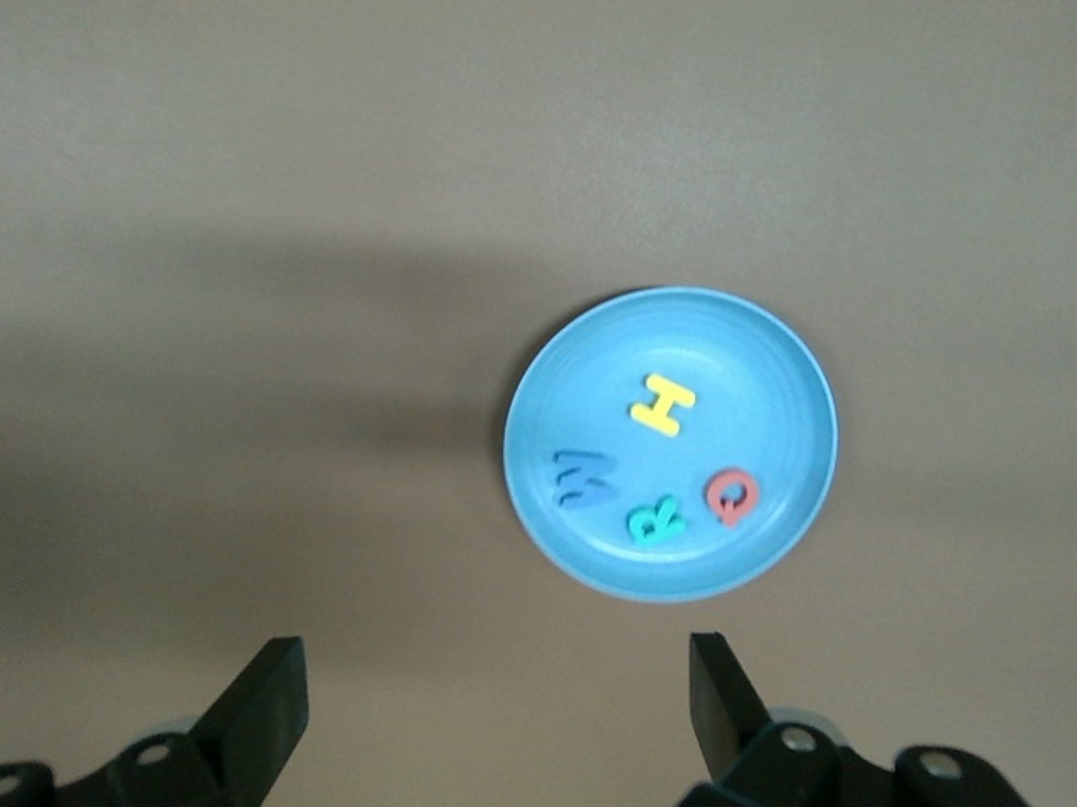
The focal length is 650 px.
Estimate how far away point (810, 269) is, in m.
0.378
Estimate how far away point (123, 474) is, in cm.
42.1
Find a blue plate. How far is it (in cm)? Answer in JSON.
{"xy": [670, 429], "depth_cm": 39.9}
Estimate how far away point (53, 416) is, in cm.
41.1
